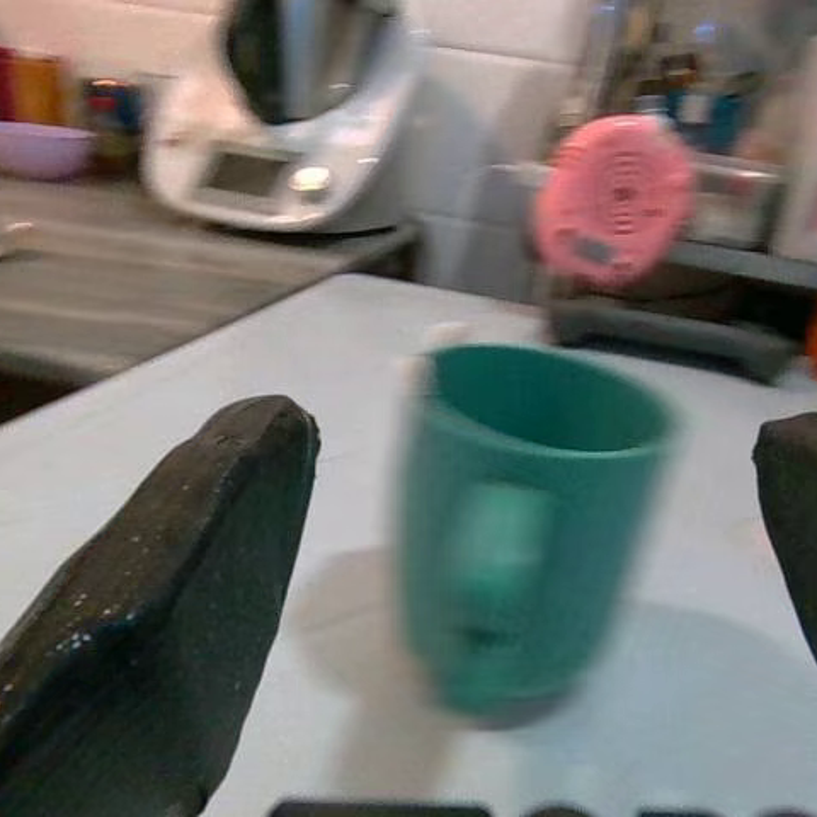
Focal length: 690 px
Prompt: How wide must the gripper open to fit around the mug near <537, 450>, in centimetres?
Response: 6.5 centimetres

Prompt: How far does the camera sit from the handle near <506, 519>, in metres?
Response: 0.162 metres

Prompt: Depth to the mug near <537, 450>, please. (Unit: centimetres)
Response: 16.6 centimetres

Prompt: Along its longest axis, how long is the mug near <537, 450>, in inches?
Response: 4.6 inches

